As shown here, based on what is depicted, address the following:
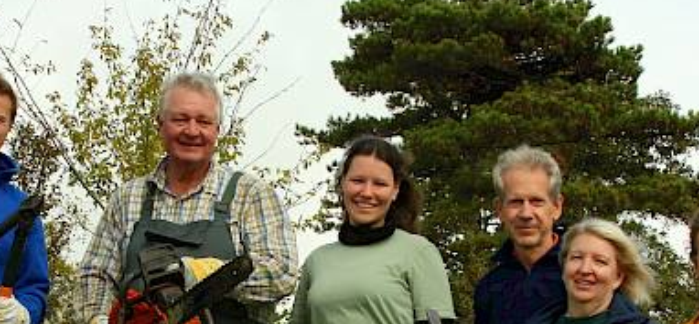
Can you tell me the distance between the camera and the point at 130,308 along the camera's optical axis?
13.5 ft

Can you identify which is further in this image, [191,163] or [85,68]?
[85,68]

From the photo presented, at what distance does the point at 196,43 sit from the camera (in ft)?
35.9

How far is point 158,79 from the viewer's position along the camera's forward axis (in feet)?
33.9

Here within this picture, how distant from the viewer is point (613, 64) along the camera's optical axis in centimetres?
2238

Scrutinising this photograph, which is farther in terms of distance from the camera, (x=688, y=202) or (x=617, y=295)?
(x=688, y=202)

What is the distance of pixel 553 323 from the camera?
4.23 meters

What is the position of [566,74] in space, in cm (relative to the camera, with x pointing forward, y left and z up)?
(2246, -379, 153)

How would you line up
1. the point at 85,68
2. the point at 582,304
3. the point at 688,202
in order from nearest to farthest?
1. the point at 582,304
2. the point at 85,68
3. the point at 688,202

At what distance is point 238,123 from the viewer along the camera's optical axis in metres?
10.7

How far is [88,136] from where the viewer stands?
33.1 feet

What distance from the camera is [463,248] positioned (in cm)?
1919

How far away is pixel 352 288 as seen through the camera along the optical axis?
14.8 feet

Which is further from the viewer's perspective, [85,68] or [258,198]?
[85,68]

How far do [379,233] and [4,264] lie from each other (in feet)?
4.45

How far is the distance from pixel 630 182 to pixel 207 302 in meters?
18.1

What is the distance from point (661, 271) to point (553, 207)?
68.1 feet

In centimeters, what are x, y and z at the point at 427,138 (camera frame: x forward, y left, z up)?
(2112, -128, 39)

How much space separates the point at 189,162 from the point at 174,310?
576 mm

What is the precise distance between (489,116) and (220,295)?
16.8m

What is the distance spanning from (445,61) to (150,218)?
17754mm

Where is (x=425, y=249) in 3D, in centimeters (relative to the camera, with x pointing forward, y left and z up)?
(462, -28, -32)

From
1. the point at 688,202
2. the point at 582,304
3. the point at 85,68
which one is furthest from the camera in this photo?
the point at 688,202
